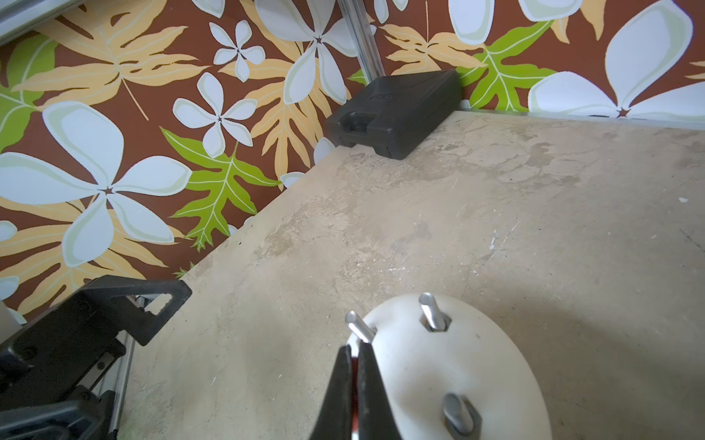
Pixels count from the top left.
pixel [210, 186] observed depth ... 0.538 m
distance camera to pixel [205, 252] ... 0.583 m
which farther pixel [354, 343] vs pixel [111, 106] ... pixel [111, 106]
